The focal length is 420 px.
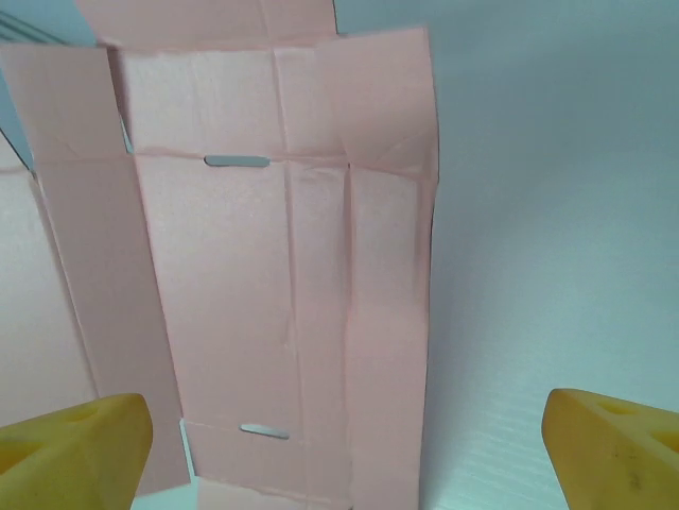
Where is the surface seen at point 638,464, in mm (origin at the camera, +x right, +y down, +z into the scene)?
(48, 34, 67)

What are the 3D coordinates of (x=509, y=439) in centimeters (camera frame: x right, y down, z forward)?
(7.6, 8.4, 18.6)

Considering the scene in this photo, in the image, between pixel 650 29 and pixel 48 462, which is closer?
pixel 48 462

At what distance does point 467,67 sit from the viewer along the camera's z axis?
0.237m

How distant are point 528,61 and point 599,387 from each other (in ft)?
0.530

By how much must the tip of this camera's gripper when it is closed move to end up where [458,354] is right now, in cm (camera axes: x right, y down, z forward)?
(5.8, 1.5, 11.5)

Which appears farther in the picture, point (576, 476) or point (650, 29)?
point (650, 29)

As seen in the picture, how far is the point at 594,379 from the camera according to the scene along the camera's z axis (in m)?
0.169

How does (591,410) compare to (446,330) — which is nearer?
(591,410)

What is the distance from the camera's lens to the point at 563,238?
187mm

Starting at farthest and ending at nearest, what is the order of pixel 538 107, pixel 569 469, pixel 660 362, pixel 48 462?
pixel 538 107 → pixel 660 362 → pixel 569 469 → pixel 48 462

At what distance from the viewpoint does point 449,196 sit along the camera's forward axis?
22.9cm

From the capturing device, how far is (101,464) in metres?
0.077

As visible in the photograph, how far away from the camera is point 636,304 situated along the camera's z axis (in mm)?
165

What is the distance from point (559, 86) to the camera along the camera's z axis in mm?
201

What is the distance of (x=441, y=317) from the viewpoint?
0.219m

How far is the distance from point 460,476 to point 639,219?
0.140m

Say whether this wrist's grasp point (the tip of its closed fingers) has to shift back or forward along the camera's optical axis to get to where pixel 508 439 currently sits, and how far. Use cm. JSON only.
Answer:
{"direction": "forward", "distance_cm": 9.3}

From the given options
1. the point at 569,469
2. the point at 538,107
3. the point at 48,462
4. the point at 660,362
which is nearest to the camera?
the point at 48,462

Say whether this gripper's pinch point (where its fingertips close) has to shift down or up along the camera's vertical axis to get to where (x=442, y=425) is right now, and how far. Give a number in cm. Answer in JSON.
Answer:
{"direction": "down", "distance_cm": 5.0}

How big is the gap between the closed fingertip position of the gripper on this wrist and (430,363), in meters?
0.134

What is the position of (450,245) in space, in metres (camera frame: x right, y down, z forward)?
(0.058, -0.004, 0.223)

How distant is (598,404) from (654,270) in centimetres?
11.3

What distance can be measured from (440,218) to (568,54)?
0.329 feet

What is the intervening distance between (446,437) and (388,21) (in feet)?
0.864

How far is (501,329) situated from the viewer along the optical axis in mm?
198

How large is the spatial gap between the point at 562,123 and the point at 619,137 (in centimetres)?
2.6
